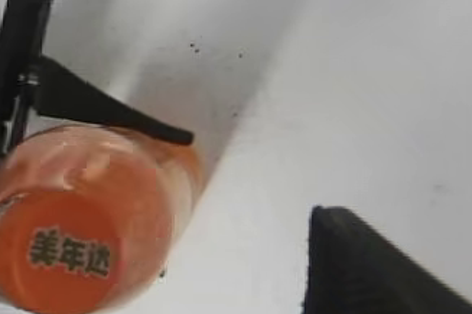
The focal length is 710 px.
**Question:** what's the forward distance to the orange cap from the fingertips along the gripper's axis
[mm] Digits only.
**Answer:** 37

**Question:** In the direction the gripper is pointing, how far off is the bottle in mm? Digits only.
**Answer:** 43

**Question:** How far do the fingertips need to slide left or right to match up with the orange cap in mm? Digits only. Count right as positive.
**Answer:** -17

